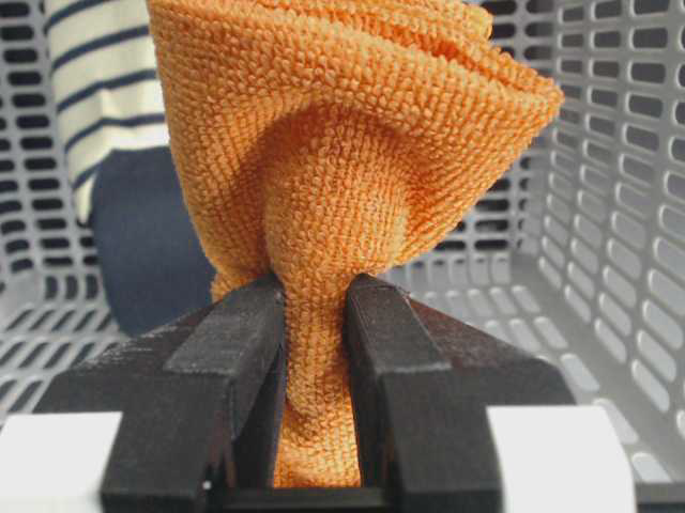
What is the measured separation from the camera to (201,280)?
0.333 metres

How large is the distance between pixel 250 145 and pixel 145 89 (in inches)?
7.86

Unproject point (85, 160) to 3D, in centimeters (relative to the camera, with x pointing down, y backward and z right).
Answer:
(-4.5, -33.2, -12.0)

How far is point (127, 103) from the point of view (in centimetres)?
32.0

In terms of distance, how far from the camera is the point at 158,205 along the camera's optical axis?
32.6 centimetres

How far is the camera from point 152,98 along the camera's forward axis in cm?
31.7

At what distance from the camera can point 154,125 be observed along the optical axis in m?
0.320

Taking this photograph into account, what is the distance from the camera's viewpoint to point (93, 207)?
0.337m

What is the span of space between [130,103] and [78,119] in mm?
31

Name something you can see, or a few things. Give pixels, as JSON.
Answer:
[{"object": "orange cloth", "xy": [354, 139]}]

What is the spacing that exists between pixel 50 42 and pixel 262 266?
9.30 inches

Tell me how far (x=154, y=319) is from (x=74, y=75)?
0.125 m

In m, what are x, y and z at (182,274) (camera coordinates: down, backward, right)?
(0.011, -0.333, -0.072)

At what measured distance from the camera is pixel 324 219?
0.137m

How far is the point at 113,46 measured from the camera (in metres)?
0.317
